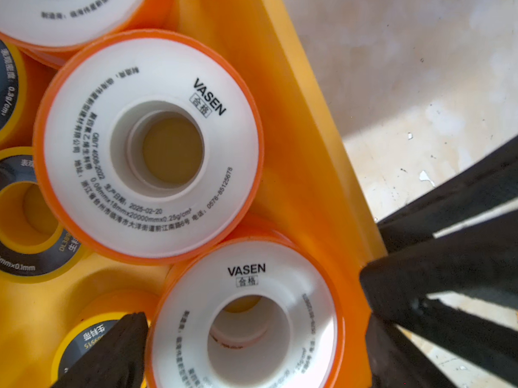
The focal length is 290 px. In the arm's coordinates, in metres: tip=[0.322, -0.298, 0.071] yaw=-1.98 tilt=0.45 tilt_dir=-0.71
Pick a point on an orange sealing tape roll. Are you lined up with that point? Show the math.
Orange sealing tape roll: at (245, 371)
Going straight down, the gripper lands at: (242, 300)
Offset right in the picture ≈ 0.000 m
Offset up in the picture ≈ -0.017 m
Picture right, in the arm's axes = (cos(yaw), sin(yaw)) = (cos(-1.98), sin(-1.98)) = (-0.398, -0.917)
Picture up, in the arm's axes = (-sin(yaw), cos(yaw)) = (0.917, -0.398)
Move = offset right · picture right + offset up · picture up = 0.000 · (-0.398, -0.917) + (-0.017) · (0.917, -0.398) = (-0.016, 0.007) m
New position = tip + move = (0.322, -0.298) + (-0.016, 0.007) = (0.306, -0.291) m
Length of the move = √((-0.016)² + 0.007²) = 0.017 m
Lined up (within 0.02 m)? 0.017 < 0.02, so yes
